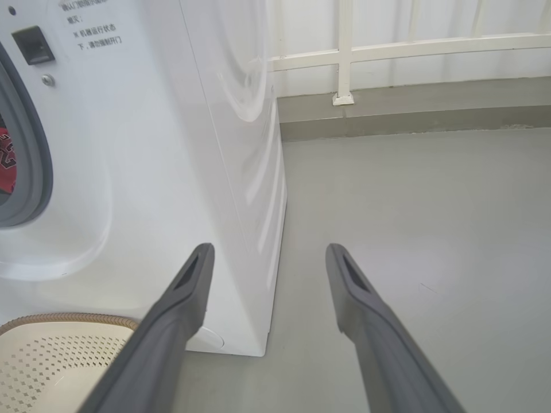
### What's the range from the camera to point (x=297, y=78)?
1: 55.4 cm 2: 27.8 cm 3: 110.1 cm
3: 110.1 cm

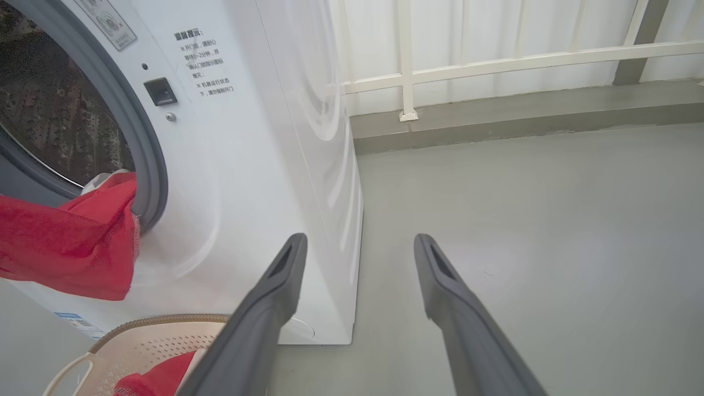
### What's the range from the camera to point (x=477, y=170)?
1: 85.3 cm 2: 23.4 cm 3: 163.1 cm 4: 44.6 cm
1: 85.3 cm

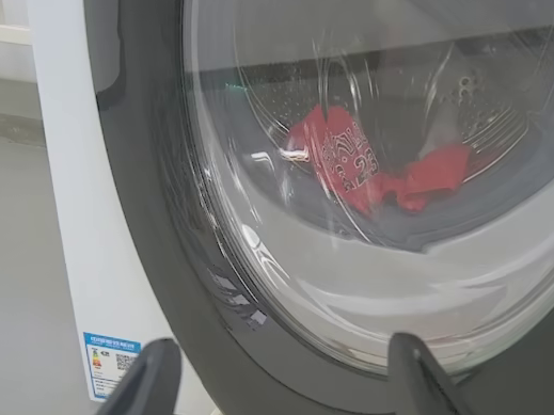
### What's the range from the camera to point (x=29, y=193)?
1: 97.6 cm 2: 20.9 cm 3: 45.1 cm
1: 97.6 cm

